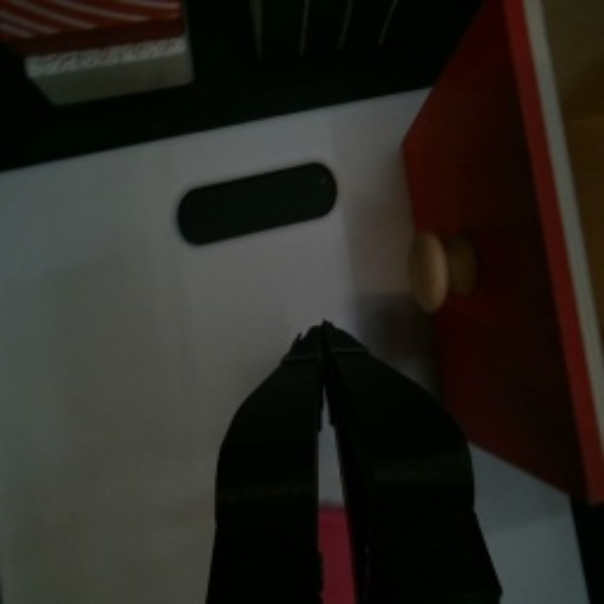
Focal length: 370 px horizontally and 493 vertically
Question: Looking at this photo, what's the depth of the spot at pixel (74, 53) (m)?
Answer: The spot at pixel (74, 53) sits about 0.176 m away.

